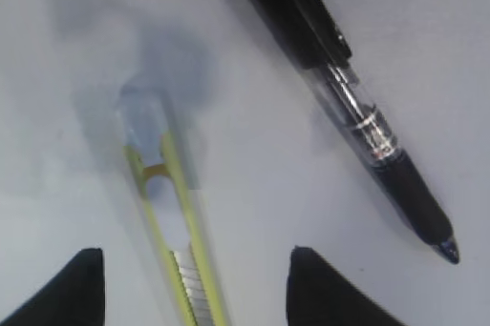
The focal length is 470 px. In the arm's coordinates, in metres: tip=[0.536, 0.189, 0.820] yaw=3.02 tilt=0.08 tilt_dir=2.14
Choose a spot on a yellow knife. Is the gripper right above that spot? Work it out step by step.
Yellow knife: pixel (178, 260)
Going straight down, the gripper lands at: (190, 205)
Gap right in the picture ≈ -0.003 m
Gap up in the picture ≈ -0.024 m
Picture right, in the arm's axes = (cos(yaw), sin(yaw)) = (cos(3.02), sin(3.02)) = (-0.993, 0.121)
Picture up, in the arm's axes = (-sin(yaw), cos(yaw)) = (-0.121, -0.993)
Move = gap right · picture right + gap up · picture up = -0.003 · (-0.993, 0.121) + (-0.024) · (-0.121, -0.993) = (0.006, 0.023) m
New position = tip + move = (0.536, 0.189) + (0.006, 0.023) = (0.542, 0.212) m
Distance to move = √(0.006² + 0.023²) = 0.024 m
Lined up (within 0.02 m)? 0.024 ≥ 0.02, so no
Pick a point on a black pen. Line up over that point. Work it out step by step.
Black pen: pixel (342, 98)
Going straight down, the gripper lands at: (190, 205)
Gap right in the picture ≈ 0.046 m
Gap up in the picture ≈ 0.037 m
Picture right, in the arm's axes = (cos(yaw), sin(yaw)) = (cos(3.02), sin(3.02)) = (-0.993, 0.121)
Picture up, in the arm's axes = (-sin(yaw), cos(yaw)) = (-0.121, -0.993)
Move = gap right · picture right + gap up · picture up = 0.046 · (-0.993, 0.121) + 0.037 · (-0.121, -0.993) = (-0.050, -0.031) m
New position = tip + move = (0.536, 0.189) + (-0.050, -0.031) = (0.486, 0.158) m
Distance to move = √((-0.050)² + (-0.031)²) = 0.059 m
Lined up already (within 0.02 m)? 0.059 ≥ 0.02, so no
